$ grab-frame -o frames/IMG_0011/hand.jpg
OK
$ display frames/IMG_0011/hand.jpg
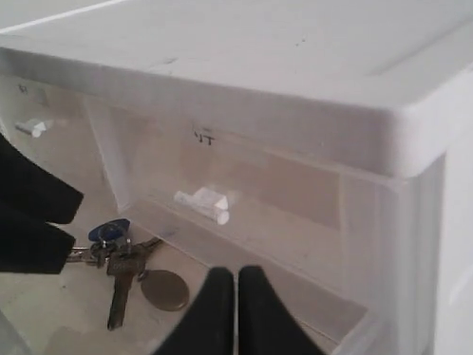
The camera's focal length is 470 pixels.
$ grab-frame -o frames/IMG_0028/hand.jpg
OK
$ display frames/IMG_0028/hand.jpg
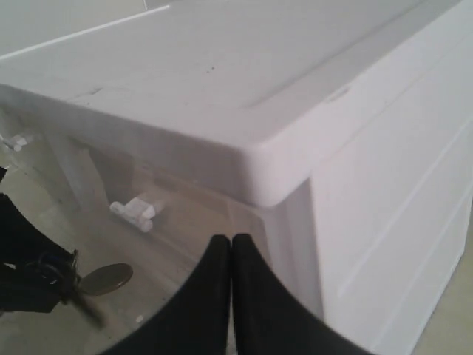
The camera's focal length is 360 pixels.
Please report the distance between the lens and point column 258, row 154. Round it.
10 centimeters

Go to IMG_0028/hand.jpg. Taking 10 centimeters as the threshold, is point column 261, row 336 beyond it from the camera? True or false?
false

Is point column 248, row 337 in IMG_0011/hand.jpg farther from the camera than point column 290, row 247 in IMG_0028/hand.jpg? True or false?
false

